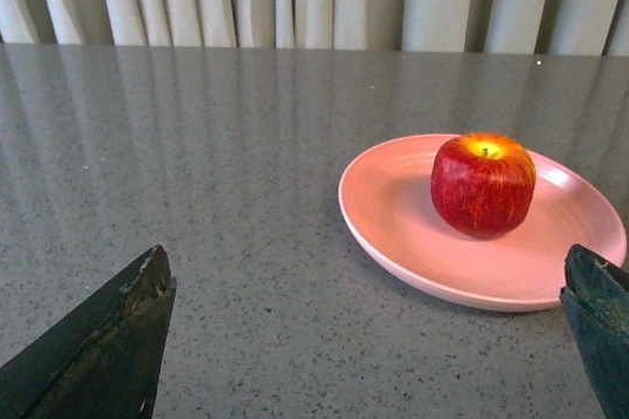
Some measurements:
From the viewpoint of this photo, the shallow pink plate is 0.311 m away.
The span of the apple from edge to edge is 0.067 m.
The camera is separated from the apple by 0.302 m.
Measured in 3D, the distance from the shallow pink plate at pixel (x=510, y=273) to the apple at pixel (x=484, y=175) is 0.069 m.
